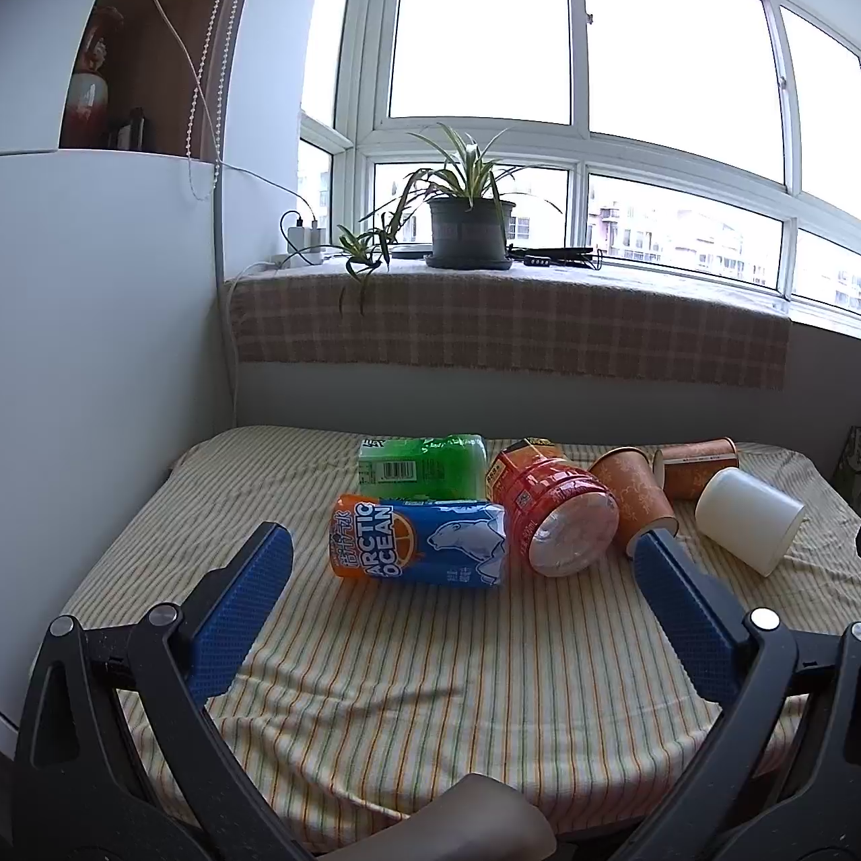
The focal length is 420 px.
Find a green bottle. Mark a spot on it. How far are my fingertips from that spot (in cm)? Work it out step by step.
Where the fingertips would meet: pixel (459, 522), depth: about 13.1 cm
Green bottle: pixel (448, 467), depth: about 36.3 cm
Ahead = object depth - fingertip depth = 36.3 - 13.1 = 23.2 cm
Right of the fingertips: about -1.0 cm
Down from the fingertips: about 1.2 cm
Distance = sqrt(ahead^2 + right^2 + down^2) = sqrt(23.2^2 + (-1.0)^2 + 1.2^2) = 23.3 cm
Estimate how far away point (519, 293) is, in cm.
54.1
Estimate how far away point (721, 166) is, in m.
1.04
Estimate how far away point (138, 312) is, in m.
0.38
